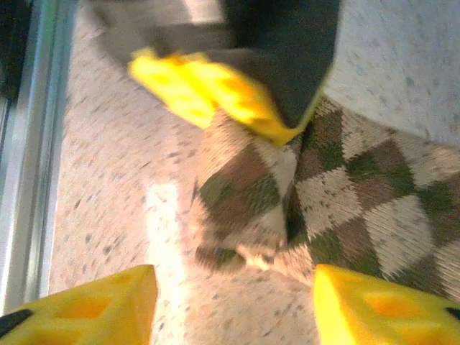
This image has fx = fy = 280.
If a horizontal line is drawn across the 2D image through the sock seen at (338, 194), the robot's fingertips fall below it.
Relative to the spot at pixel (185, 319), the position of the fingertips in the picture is higher.
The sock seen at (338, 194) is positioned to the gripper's right.
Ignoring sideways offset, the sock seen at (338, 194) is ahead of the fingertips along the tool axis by 0.037 metres.
